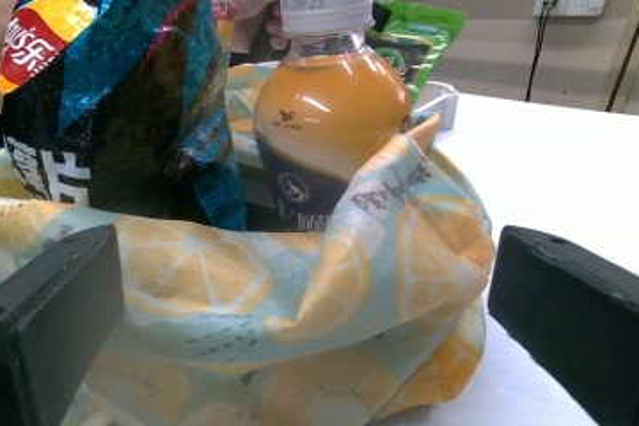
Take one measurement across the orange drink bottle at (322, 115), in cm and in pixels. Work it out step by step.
Real size ≈ 5.6 cm
Opposite edges: (254, 115), (410, 115)
Size in pixels = 410 - 254 = 156 px
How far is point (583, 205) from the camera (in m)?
0.27
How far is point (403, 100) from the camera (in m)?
0.13
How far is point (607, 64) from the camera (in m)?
1.17
